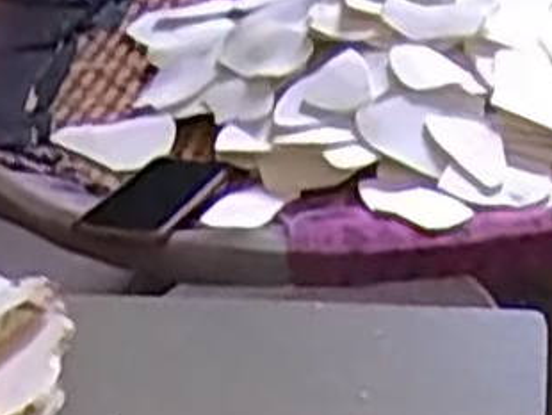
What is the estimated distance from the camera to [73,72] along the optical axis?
1.312 meters

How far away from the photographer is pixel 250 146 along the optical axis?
1073 millimetres

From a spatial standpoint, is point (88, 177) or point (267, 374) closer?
point (267, 374)

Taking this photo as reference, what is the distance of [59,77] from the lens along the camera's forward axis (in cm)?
130.7

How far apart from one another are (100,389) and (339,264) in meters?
0.346

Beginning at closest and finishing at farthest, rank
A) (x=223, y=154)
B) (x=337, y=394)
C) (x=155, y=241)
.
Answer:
(x=337, y=394) < (x=155, y=241) < (x=223, y=154)

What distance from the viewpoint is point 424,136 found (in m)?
1.021

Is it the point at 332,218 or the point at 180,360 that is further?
the point at 332,218

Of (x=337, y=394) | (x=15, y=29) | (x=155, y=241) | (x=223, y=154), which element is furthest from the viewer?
(x=15, y=29)

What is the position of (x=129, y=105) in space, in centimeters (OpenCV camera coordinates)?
(-14.0, -9.7, 122.0)

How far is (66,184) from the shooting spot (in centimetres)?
109.8

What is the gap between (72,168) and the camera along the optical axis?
1.128 meters

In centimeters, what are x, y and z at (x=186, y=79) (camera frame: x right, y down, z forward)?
(-8.5, -12.2, 120.4)

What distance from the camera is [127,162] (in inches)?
43.78

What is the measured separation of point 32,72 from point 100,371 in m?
0.751

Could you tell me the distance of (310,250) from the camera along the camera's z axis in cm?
92.8

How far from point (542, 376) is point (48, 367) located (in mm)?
231

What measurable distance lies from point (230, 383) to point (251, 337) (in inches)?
1.28

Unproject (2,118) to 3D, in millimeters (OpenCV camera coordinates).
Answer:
(-260, -85, 1225)

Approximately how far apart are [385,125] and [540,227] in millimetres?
199

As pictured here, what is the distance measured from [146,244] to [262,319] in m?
0.346

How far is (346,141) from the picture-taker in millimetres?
1043

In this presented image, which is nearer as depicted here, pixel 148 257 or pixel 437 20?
pixel 148 257
